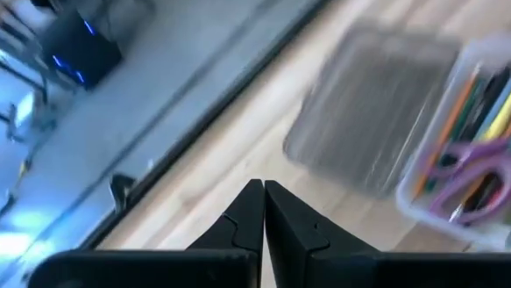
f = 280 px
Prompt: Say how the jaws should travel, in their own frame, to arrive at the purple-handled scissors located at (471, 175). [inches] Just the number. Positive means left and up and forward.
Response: -9, -3, 6

